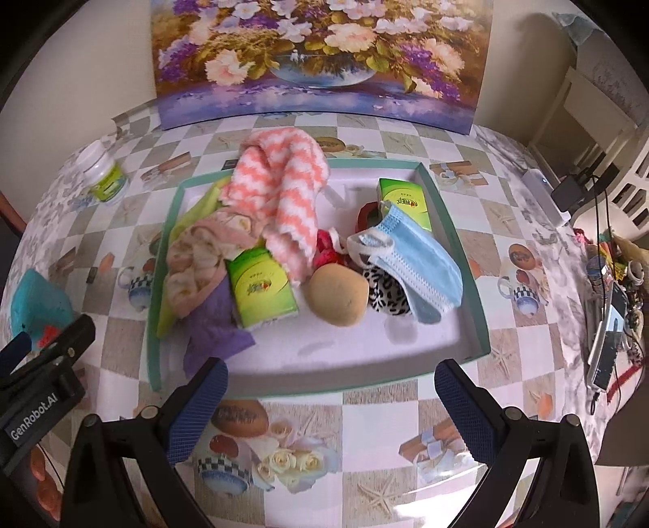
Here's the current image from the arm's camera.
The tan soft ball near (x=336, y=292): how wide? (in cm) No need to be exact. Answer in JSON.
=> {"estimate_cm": 5}
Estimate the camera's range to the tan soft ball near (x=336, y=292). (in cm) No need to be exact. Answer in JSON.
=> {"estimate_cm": 19}
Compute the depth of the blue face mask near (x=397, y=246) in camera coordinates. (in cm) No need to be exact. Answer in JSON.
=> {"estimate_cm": 18}
